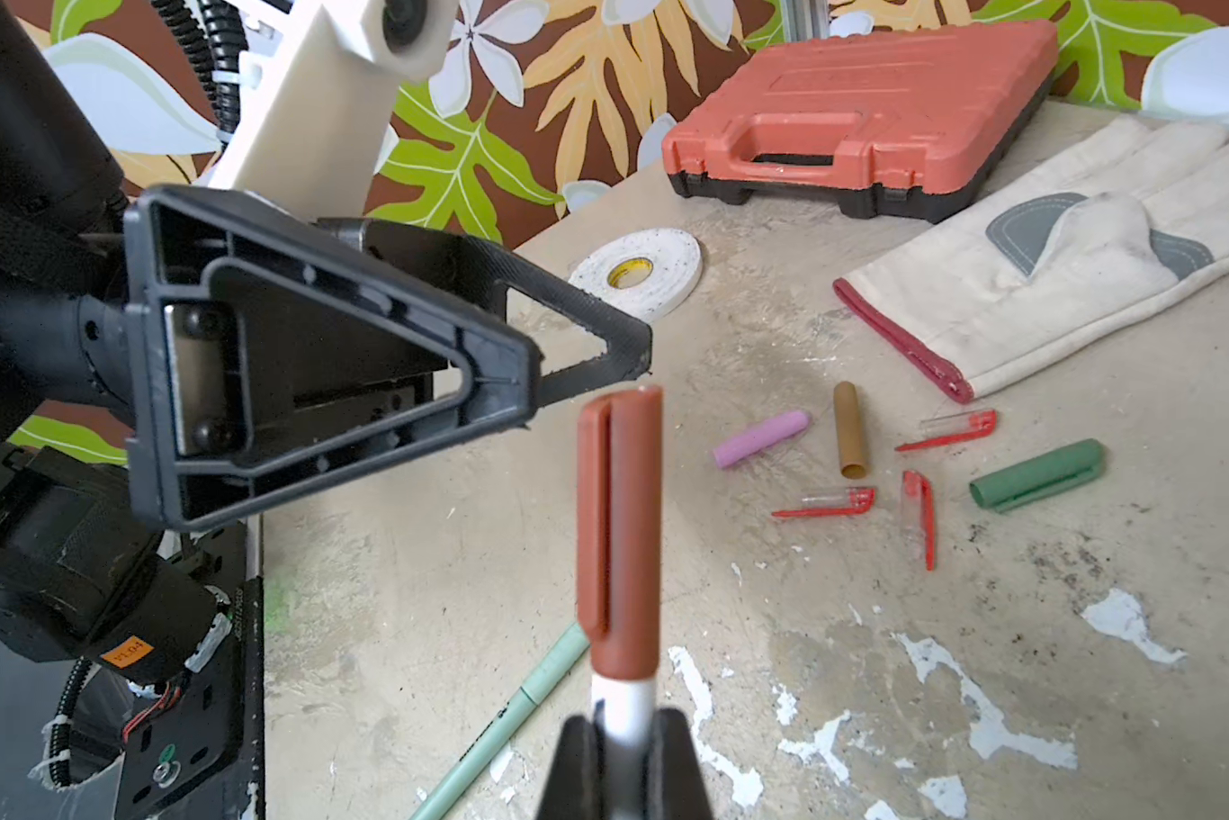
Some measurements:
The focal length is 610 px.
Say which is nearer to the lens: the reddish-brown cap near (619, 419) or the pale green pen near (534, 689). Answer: reddish-brown cap
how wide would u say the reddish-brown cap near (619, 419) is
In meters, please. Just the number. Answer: 0.012
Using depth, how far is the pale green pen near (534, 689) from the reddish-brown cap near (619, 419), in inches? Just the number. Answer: 9.7
